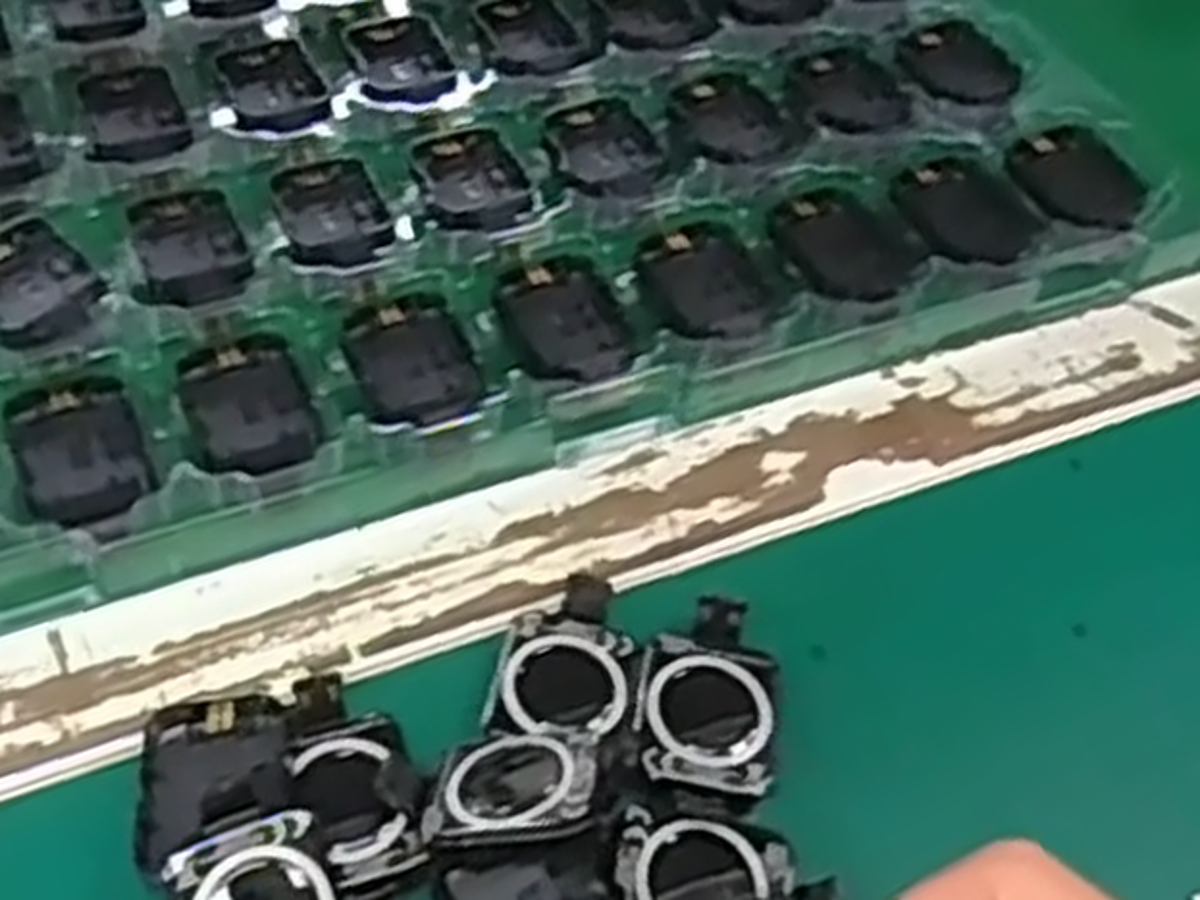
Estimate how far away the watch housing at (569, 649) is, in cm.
36.4
